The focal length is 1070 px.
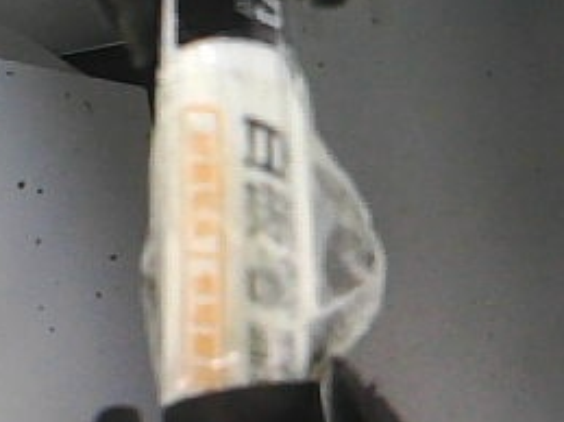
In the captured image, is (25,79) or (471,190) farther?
(471,190)

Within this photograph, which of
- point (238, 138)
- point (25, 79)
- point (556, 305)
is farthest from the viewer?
point (556, 305)

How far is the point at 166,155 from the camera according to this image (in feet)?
0.35

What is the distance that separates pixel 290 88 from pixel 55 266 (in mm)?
607

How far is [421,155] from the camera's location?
1059mm

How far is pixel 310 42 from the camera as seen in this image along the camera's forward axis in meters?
1.09

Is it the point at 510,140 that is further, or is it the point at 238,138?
the point at 510,140

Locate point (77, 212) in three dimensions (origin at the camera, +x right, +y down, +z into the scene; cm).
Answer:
(-14.2, 0.1, 73.8)

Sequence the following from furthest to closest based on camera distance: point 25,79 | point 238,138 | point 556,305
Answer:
1. point 556,305
2. point 25,79
3. point 238,138

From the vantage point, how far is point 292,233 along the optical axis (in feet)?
0.35

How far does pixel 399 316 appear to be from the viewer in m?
1.04

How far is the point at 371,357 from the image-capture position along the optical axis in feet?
3.39

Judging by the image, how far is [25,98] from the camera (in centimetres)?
70.7

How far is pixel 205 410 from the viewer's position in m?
0.10

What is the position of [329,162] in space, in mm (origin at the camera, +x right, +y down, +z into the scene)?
(5, -5, 117)

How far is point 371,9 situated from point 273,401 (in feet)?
3.32

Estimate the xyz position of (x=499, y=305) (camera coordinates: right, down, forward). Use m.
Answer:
(0.206, 0.089, 1.031)

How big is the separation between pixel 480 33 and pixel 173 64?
1.00 metres

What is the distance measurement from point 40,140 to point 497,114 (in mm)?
510

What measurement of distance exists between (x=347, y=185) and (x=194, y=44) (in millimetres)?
23

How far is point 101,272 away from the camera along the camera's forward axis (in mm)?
753

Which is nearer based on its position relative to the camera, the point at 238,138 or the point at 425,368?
the point at 238,138
